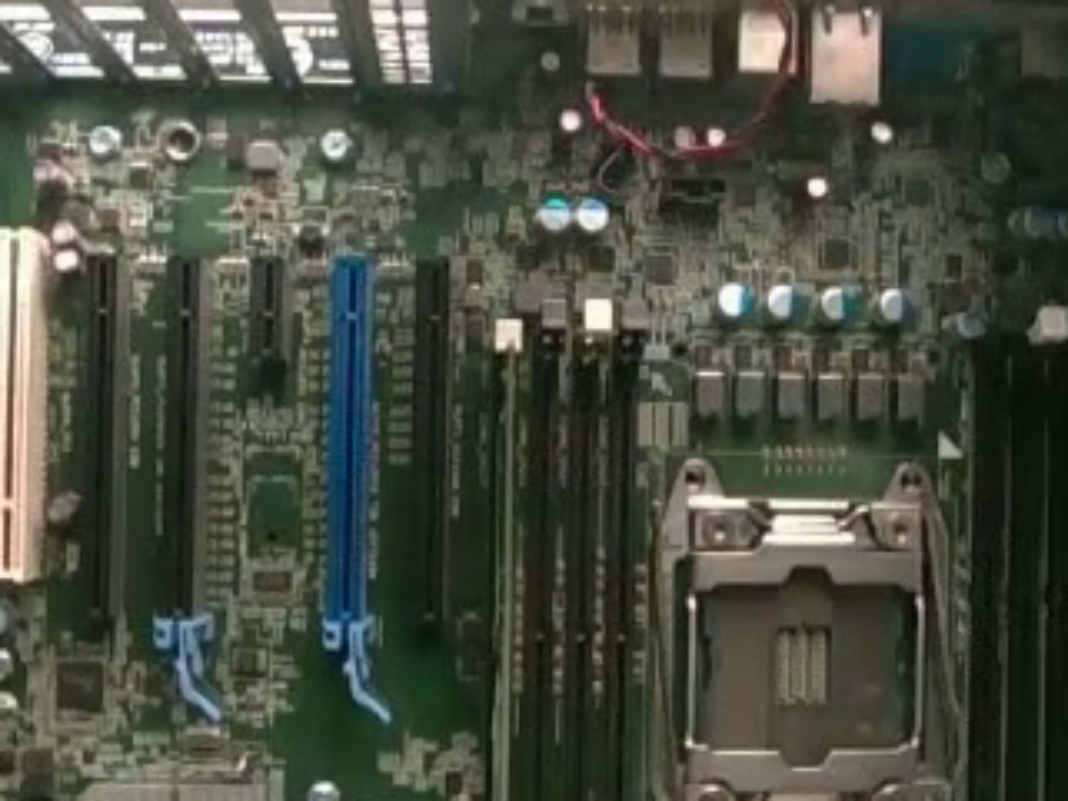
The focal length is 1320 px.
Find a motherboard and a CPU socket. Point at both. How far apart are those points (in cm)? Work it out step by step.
Motherboard: at (470, 516), depth ≈ 33.7 cm
CPU socket: at (790, 726), depth ≈ 33.6 cm
Gap in the image plane ≈ 9.8 cm
Depth gap = 33.7 − 33.6 = 0.1 cm
Total distance = √(gap in the image plane² + depth gap²) = √(9.8² + 0.1²) = 9.8 cm
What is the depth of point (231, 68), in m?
0.319
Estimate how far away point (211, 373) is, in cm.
33.5
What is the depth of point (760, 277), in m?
0.341
